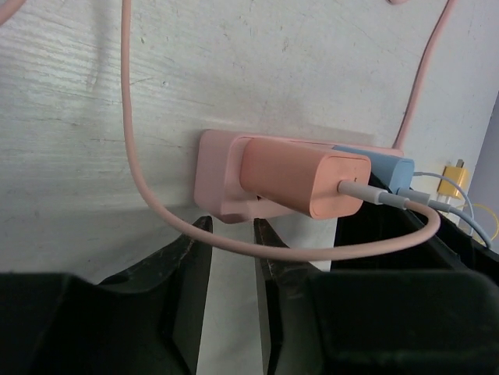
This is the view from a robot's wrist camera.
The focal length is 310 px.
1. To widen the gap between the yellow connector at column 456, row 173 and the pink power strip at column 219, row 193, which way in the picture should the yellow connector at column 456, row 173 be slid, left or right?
right
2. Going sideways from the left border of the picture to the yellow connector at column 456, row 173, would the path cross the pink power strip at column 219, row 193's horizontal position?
yes
